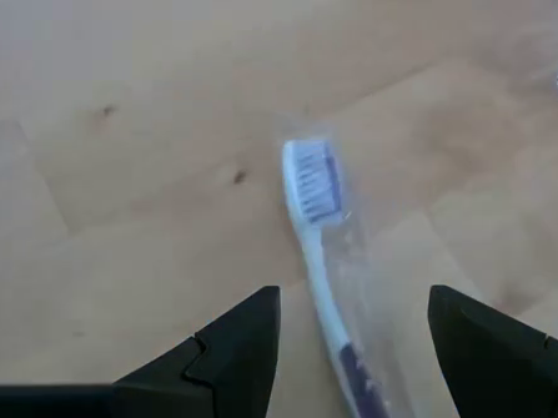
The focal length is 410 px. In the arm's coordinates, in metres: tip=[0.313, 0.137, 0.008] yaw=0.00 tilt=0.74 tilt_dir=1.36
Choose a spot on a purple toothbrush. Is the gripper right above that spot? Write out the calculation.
Purple toothbrush: pixel (318, 237)
Spot straight below the gripper: (341, 307)
Offset right in the picture ~ -0.007 m
Offset up in the picture ~ 0.021 m
Picture right, in the arm's axes = (cos(yaw), sin(yaw)) = (cos(0.00), sin(0.00)) = (1.000, 0.000)
Picture up, in the arm's axes = (-sin(yaw), cos(yaw)) = (0.000, 1.000)
Move = offset right * picture right + offset up * picture up = -0.007 * (1.000, 0.000) + 0.021 * (0.000, 1.000) = (-0.007, 0.021) m
New position = tip + move = (0.313, 0.137) + (-0.007, 0.021) = (0.306, 0.158) m
Distance to move = sqrt((-0.007)**2 + 0.021**2) = 0.022 m
Lined up (within 0.02 m)? 0.022 >= 0.02, so no
